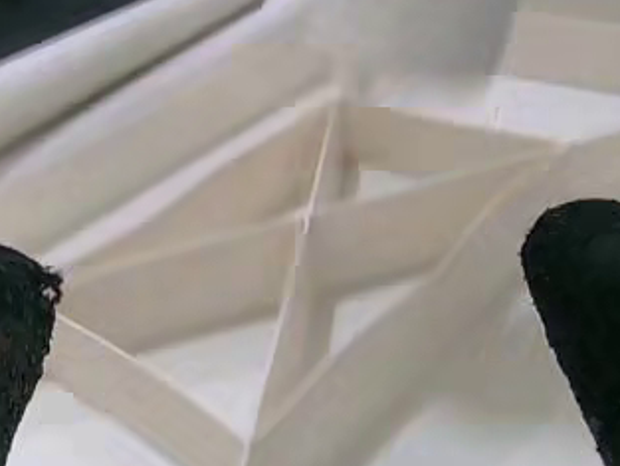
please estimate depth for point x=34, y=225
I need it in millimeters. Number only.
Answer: 313
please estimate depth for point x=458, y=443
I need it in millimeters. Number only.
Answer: 220
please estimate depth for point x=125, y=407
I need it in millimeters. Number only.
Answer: 236
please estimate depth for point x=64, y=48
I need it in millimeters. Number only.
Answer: 361
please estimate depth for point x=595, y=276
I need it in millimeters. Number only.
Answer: 90
